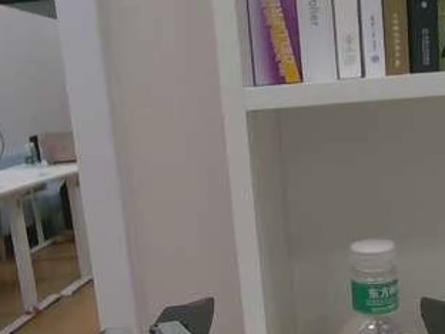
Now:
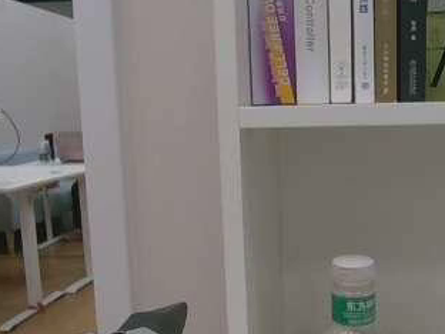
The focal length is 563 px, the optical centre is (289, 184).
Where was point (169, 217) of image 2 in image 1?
[169, 211]
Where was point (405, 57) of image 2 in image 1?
[417, 26]
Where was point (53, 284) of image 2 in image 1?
[48, 288]
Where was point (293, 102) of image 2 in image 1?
[299, 80]
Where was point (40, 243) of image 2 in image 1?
[32, 247]
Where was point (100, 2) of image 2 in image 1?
out of view
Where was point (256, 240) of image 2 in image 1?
[267, 229]
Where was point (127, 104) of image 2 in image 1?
[118, 96]
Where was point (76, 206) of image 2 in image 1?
[66, 207]
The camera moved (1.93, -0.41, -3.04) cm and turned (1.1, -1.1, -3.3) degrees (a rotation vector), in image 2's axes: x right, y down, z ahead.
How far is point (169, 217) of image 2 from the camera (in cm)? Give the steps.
Same point in image 1: (169, 211)
Lens distortion: small
Without the rotation = (169, 211) rotated by (-1.1, 1.1, 3.3) degrees = (178, 215)
Shift in x = 178 - 169 = 9 px, too small to triangulate
Depth ≈ 75.1 cm
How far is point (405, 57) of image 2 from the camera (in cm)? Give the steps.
Same point in image 1: (417, 26)
Lens distortion: small
Without the rotation = (417, 26) rotated by (-1.1, 1.1, 3.3) degrees = (436, 45)
Shift in x = 436 - 405 = 31 px
Pixels from centre = 436 - 289 = 147 px
Depth = (focal length * move right - pixels from centre * move ahead) / shift = (563 * 1.93 - 147 * (-3.04)) / 31 = (1086.59 - (-446.88)) / 31 = 1533.47 / 31 = 49.5 cm
